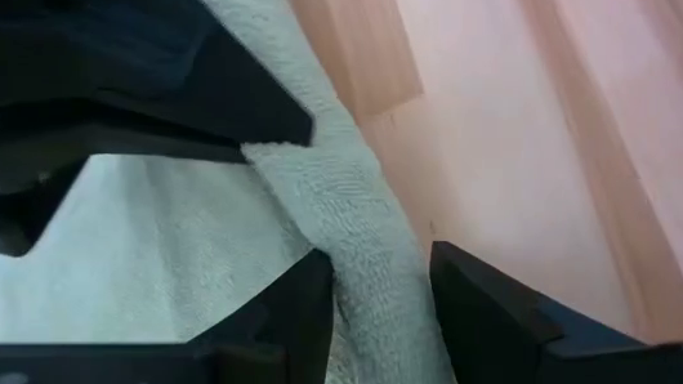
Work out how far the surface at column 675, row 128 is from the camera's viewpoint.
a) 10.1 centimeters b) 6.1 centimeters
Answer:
a)
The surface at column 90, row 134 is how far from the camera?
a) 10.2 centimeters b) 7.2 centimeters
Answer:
a)
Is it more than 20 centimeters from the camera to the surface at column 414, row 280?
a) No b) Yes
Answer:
a)
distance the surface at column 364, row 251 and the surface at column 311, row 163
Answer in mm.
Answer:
26 millimeters
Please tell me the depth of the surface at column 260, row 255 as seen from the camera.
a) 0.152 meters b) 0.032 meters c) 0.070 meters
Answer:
a)
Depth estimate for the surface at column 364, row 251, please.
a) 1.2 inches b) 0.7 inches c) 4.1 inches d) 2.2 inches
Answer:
c)
